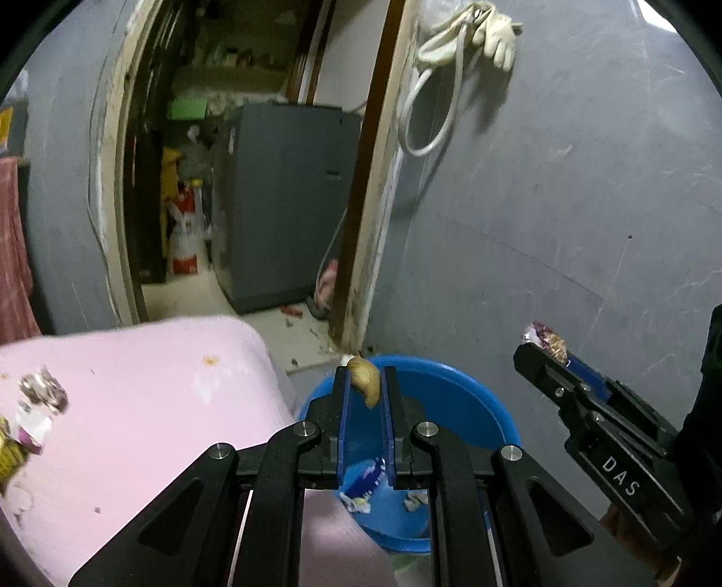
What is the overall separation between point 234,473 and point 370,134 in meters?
0.857

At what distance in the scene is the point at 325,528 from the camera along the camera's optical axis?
110mm

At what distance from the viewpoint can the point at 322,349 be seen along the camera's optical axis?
1.028 meters

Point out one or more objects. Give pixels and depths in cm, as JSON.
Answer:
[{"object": "blue tub", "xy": [474, 398], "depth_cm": 34.9}, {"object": "grey wall", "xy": [565, 226], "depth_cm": 45.9}, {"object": "small yellow-brown scrap", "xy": [364, 377], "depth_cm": 11.2}, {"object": "pink cloth", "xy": [149, 398], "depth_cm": 15.6}]

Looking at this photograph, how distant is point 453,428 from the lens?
0.372 m

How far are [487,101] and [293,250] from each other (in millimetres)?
889

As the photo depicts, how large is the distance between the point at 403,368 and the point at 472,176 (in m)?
0.537

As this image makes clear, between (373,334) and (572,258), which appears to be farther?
(373,334)

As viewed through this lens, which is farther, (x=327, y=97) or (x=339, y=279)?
(x=327, y=97)

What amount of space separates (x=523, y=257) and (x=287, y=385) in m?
0.560

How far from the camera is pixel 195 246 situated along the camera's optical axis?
1311 mm

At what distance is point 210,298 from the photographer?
3.870 feet

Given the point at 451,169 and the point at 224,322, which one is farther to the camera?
the point at 451,169

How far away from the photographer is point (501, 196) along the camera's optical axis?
58.1 centimetres

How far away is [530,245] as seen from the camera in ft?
1.765

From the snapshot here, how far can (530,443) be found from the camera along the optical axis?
549 mm

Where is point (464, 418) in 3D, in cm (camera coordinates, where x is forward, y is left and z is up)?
(35.8, -15.3, -18.2)

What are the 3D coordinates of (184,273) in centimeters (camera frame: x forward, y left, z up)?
(130.8, 97.1, 11.8)
